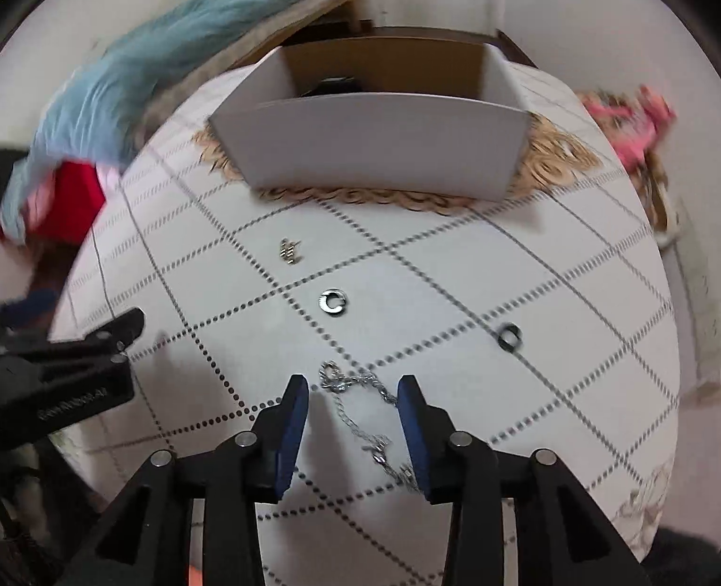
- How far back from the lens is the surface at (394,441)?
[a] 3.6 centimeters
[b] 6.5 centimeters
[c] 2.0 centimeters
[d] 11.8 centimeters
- d
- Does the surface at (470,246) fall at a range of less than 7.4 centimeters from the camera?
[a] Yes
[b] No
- b
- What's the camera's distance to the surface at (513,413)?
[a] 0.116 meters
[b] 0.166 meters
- a
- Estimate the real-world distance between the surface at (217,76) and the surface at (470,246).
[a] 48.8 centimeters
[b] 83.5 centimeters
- a
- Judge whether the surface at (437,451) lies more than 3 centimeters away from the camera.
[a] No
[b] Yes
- b
